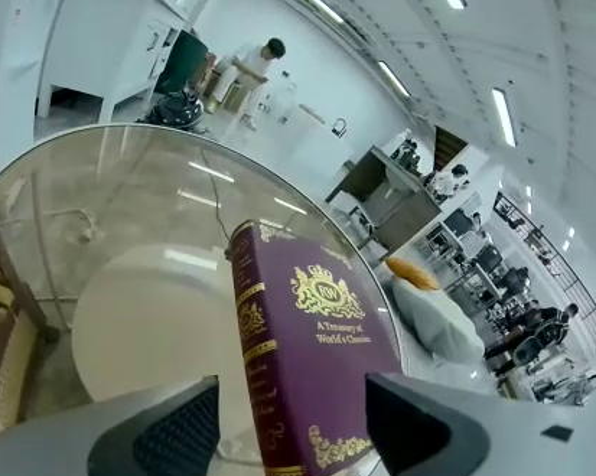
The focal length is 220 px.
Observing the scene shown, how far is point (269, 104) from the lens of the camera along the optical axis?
548.6cm

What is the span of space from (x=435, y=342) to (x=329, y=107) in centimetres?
629.0

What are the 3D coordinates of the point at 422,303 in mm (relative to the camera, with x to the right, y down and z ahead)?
(881, 446, 1371)

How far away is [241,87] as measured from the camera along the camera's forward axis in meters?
2.829

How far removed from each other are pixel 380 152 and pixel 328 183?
135.0cm

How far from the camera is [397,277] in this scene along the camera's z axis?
1.649 m

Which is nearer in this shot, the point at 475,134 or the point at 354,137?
the point at 475,134

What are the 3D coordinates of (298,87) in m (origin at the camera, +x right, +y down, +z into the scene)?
(0.007, -4.012, 5.297)

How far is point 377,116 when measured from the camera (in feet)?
19.872

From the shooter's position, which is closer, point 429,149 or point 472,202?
point 472,202

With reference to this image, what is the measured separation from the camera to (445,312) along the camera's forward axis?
4.314ft

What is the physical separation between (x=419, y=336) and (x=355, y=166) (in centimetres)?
168.6

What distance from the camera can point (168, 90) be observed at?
1881 millimetres

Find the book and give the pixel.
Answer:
(305, 358)

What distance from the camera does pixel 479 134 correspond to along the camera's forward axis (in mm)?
3914

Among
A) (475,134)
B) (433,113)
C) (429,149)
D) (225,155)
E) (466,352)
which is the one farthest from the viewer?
(429,149)

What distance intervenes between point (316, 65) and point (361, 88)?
139.5 centimetres

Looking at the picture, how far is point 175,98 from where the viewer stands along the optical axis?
137.0 cm
